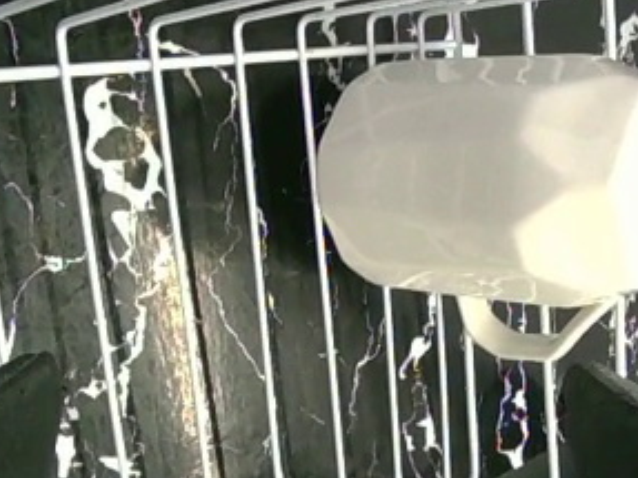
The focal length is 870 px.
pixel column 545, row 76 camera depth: 0.246 m
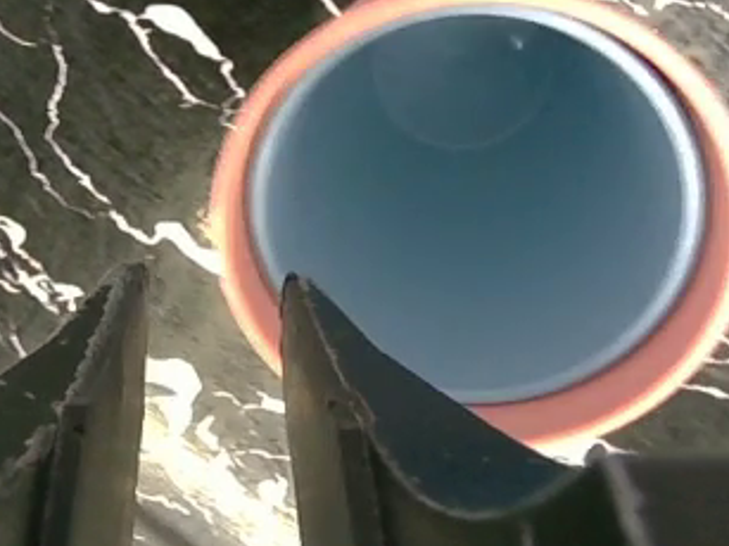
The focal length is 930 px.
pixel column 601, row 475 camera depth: 0.036 m
